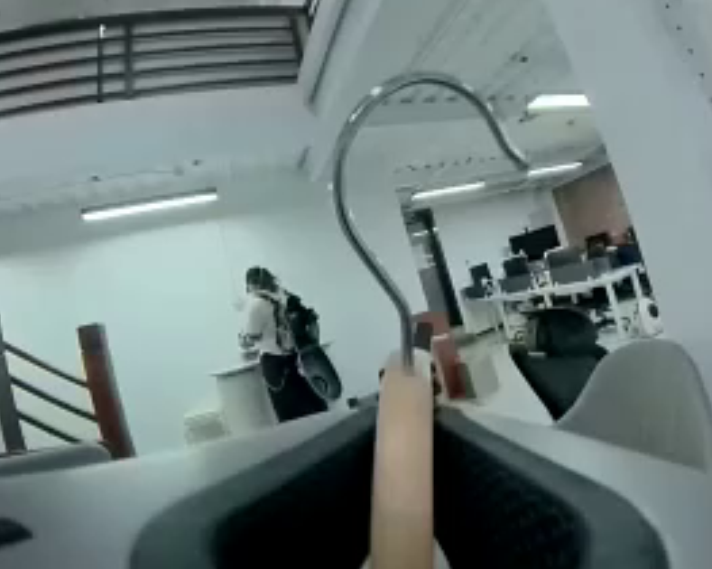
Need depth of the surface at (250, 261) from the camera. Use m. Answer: roughly 4.09 metres
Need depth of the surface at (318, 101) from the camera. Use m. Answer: roughly 2.95 metres
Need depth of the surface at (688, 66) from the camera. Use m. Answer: roughly 0.62 metres
